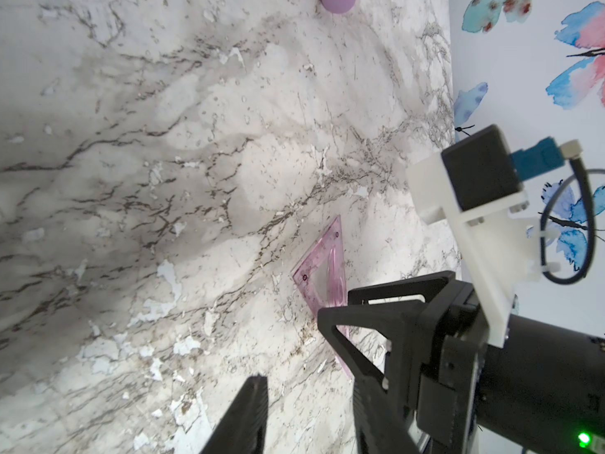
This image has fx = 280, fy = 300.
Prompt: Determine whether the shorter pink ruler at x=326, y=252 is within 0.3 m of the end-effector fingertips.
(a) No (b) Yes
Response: (b)

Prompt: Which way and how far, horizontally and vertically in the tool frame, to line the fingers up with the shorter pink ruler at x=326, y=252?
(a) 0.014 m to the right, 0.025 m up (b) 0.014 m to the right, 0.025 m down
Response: (b)

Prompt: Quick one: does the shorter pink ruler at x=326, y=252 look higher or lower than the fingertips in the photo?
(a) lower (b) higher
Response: (b)

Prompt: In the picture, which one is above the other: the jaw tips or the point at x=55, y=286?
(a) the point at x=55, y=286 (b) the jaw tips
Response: (a)

